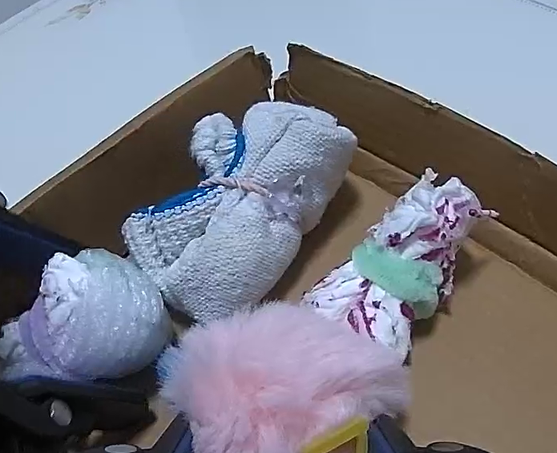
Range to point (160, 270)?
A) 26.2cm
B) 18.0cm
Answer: B
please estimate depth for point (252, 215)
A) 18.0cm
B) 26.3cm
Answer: A
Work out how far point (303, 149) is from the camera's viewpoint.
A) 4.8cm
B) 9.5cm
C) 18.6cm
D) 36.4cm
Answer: C
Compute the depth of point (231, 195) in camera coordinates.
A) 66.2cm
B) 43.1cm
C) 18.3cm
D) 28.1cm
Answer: C
